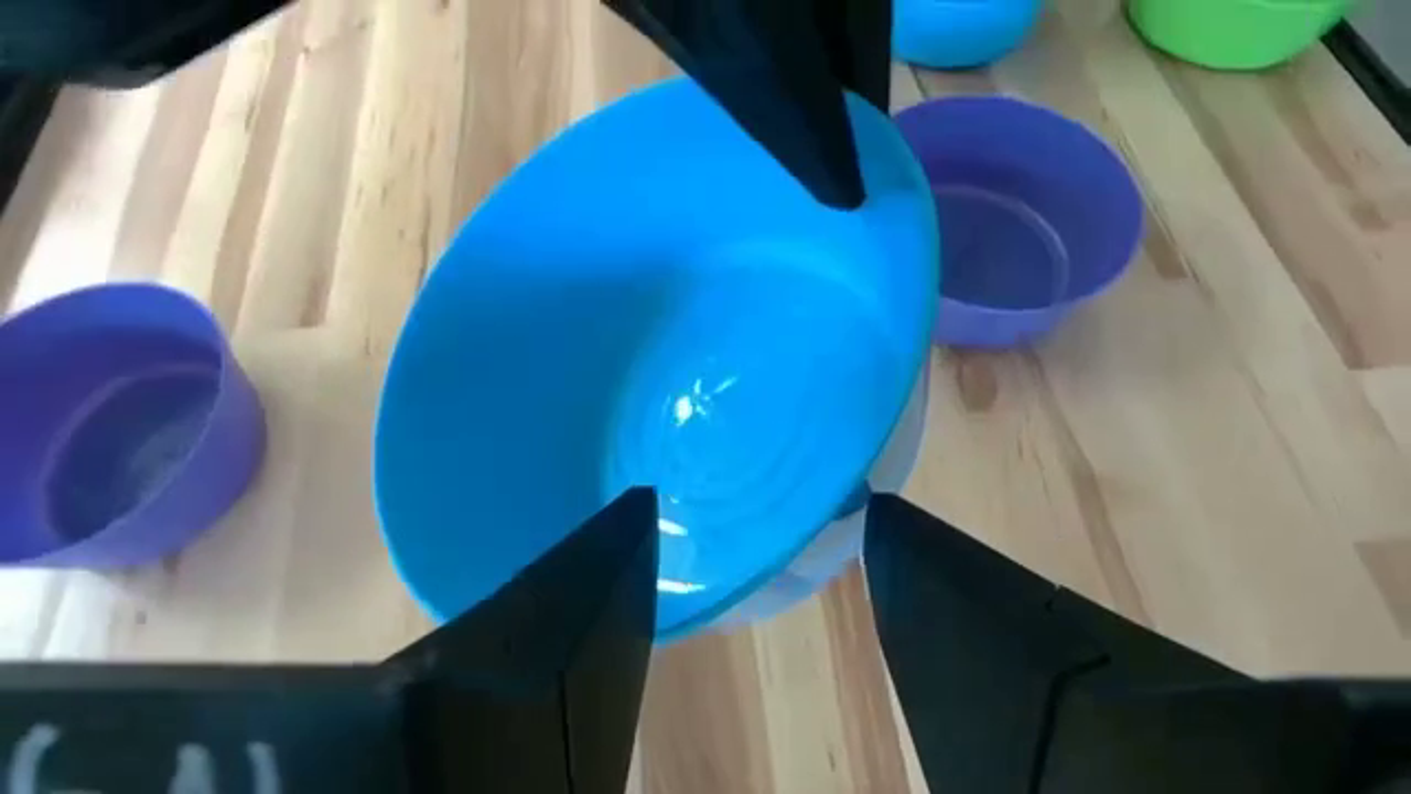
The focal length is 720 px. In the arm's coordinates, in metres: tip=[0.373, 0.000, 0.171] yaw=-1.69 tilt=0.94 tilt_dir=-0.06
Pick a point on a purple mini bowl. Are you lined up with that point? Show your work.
Purple mini bowl: pixel (128, 400)
Spot straight below the gripper: (778, 723)
Offset right in the image ≈ -0.288 m
Offset up in the image ≈ 0.133 m
Image right, in the arm's axes = (cos(yaw), sin(yaw)) = (cos(-1.69), sin(-1.69)) = (-0.119, -0.993)
Image up, in the arm's axes = (-sin(yaw), cos(yaw)) = (0.993, -0.119)
Move = offset right × image right + offset up × image up = -0.288 × (-0.119, -0.993) + 0.133 × (0.993, -0.119) = (0.166, 0.270) m
Target = tip + move = (0.373, 0.000) + (0.166, 0.270) = (0.539, 0.270) m
Distance to move = √(0.166² + 0.270²) = 0.317 m
Lined up (within 0.02 m)? 0.317 ≥ 0.02, so no
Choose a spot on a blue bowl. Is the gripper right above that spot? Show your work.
Blue bowl: pixel (669, 329)
Spot straight below the gripper: (778, 723)
Offset right in the image ≈ -0.024 m
Offset up in the image ≈ 0.068 m
Image right, in the arm's axes = (cos(yaw), sin(yaw)) = (cos(-1.69), sin(-1.69)) = (-0.119, -0.993)
Image up, in the arm's axes = (-sin(yaw), cos(yaw)) = (0.993, -0.119)
Move = offset right × image right + offset up × image up = -0.024 × (-0.119, -0.993) + 0.068 × (0.993, -0.119) = (0.070, 0.016) m
Target = tip + move = (0.373, 0.000) + (0.070, 0.016) = (0.443, 0.016) m
Distance to move = √(0.070² + 0.016²) = 0.072 m
Lined up (within 0.02 m)? 0.072 ≥ 0.02, so no
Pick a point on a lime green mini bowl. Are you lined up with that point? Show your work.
Lime green mini bowl: pixel (1226, 34)
Spot straight below the gripper: (778, 723)
Offset right in the image ≈ 0.247 m
Offset up in the image ≈ 0.319 m
Image right, in the arm's axes = (cos(yaw), sin(yaw)) = (cos(-1.69), sin(-1.69)) = (-0.119, -0.993)
Image up, in the arm's axes = (-sin(yaw), cos(yaw)) = (0.993, -0.119)
Move = offset right × image right + offset up × image up = 0.247 × (-0.119, -0.993) + 0.319 × (0.993, -0.119) = (0.287, -0.283) m
Target = tip + move = (0.373, 0.000) + (0.287, -0.283) = (0.660, -0.283) m
Distance to move = √(0.287² + (-0.283)²) = 0.403 m
Lined up (within 0.02 m)? 0.403 ≥ 0.02, so no
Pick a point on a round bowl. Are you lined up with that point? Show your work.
Round bowl: pixel (993, 31)
Spot straight below the gripper: (778, 723)
Offset right in the image ≈ 0.127 m
Offset up in the image ≈ 0.323 m
Image right, in the arm's axes = (cos(yaw), sin(yaw)) = (cos(-1.69), sin(-1.69)) = (-0.119, -0.993)
Image up, in the arm's axes = (-sin(yaw), cos(yaw)) = (0.993, -0.119)
Move = offset right × image right + offset up × image up = 0.127 × (-0.119, -0.993) + 0.323 × (0.993, -0.119) = (0.306, -0.165) m
Target = tip + move = (0.373, 0.000) + (0.306, -0.165) = (0.679, -0.165) m
Distance to move = √(0.306² + (-0.165)²) = 0.348 m
Lined up (within 0.02 m)? 0.348 ≥ 0.02, so no
